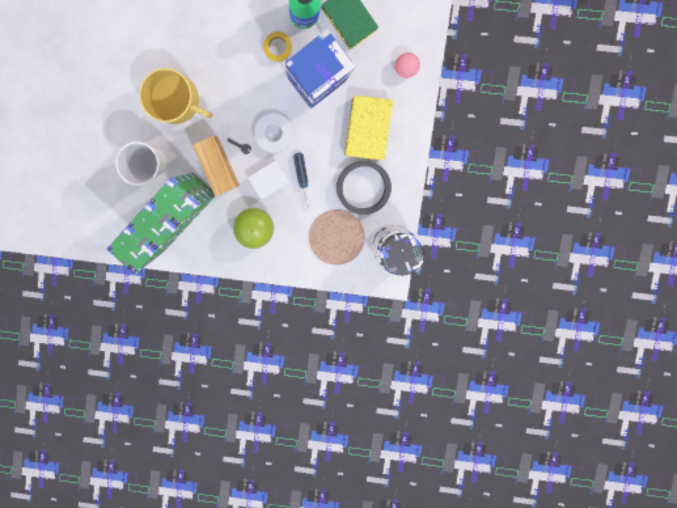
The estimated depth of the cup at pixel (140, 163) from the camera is 105 cm.
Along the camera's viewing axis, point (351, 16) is 102 cm out.
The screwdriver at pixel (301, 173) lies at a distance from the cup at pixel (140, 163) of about 30 cm.
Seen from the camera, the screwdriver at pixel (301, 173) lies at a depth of 107 cm.
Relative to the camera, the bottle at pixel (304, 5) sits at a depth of 92 cm.
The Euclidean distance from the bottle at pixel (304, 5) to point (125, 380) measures 153 cm.
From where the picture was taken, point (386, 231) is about 104 cm away.
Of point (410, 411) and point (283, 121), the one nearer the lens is point (283, 121).
